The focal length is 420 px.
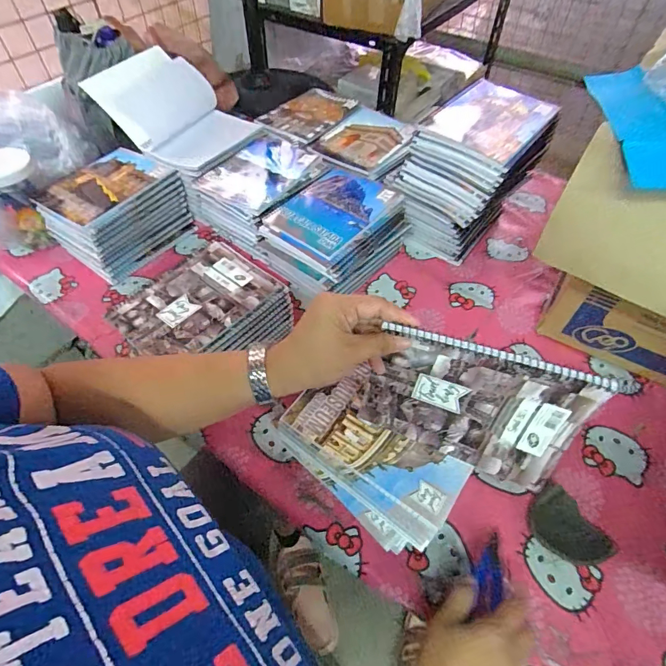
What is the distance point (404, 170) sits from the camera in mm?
701

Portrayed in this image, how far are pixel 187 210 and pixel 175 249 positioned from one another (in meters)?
0.083

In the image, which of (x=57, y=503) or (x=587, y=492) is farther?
(x=587, y=492)

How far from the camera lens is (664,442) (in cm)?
57.0

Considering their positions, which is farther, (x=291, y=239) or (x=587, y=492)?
(x=291, y=239)

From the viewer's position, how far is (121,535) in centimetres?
22.6

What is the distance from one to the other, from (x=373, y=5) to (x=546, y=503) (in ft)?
3.489

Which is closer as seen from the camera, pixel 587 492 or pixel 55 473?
pixel 55 473

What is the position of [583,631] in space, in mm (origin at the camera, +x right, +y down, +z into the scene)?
(264, 315, 443)

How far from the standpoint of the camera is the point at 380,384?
0.433 meters

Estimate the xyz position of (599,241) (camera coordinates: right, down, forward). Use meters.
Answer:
(0.304, -0.105, 0.480)

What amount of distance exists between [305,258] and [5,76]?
749mm

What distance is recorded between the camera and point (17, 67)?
2.791 ft

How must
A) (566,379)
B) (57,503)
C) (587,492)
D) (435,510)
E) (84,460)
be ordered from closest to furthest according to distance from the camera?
(57,503) < (84,460) < (566,379) < (435,510) < (587,492)

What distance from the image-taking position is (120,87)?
0.802 m

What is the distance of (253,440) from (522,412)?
13.84 inches

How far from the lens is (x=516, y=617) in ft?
1.288

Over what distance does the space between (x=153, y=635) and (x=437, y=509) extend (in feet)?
0.943

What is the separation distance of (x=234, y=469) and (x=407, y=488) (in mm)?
247

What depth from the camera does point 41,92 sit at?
2.852 ft

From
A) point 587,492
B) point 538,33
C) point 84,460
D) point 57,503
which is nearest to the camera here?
point 57,503

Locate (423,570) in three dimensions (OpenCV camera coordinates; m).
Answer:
(0.103, 0.272, 0.480)

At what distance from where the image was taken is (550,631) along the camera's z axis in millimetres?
442
